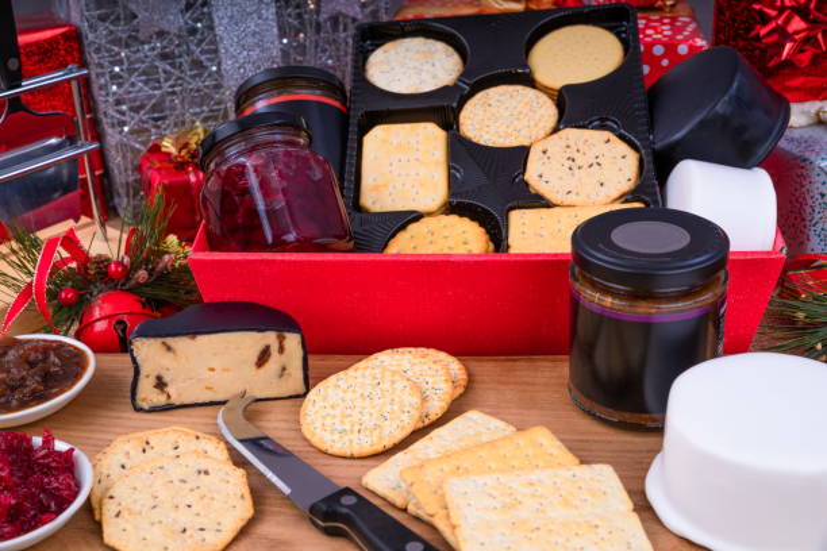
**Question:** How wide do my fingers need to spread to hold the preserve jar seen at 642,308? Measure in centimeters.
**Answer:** 6.2

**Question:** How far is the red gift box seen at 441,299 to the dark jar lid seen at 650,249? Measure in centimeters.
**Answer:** 11.4

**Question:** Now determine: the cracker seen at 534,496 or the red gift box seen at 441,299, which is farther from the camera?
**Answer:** red gift box

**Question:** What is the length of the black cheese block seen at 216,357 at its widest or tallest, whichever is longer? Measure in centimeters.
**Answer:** 7.7

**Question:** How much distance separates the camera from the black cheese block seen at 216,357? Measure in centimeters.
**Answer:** 57.0

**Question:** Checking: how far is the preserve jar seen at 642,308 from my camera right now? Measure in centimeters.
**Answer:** 51.1

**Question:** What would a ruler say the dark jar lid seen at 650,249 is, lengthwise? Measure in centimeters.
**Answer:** 6.2

